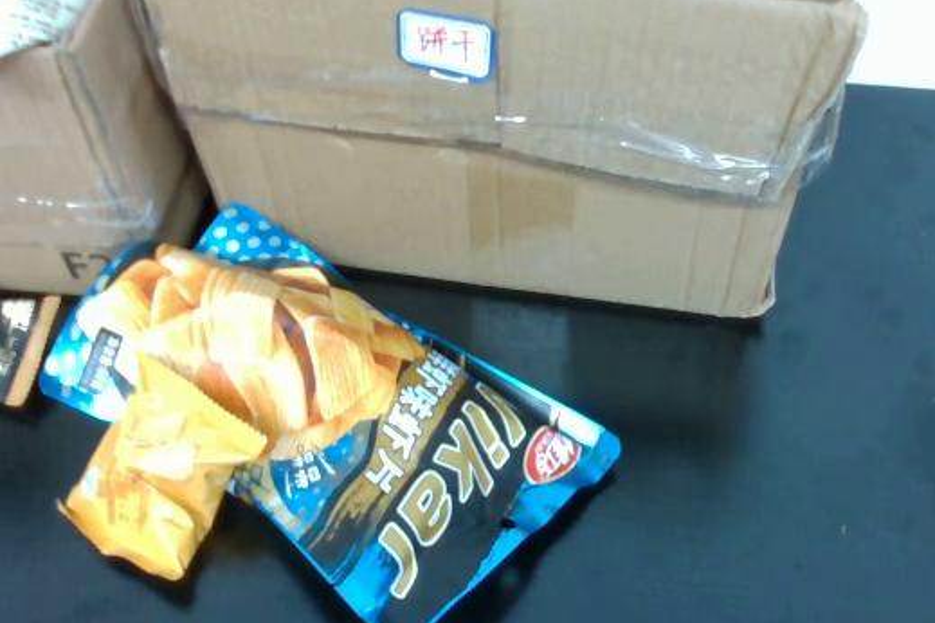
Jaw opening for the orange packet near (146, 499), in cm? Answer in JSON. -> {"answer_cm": 5.5}
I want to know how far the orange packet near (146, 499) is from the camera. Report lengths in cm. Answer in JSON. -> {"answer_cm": 46.6}
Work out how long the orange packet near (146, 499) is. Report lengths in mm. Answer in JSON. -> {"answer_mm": 81}
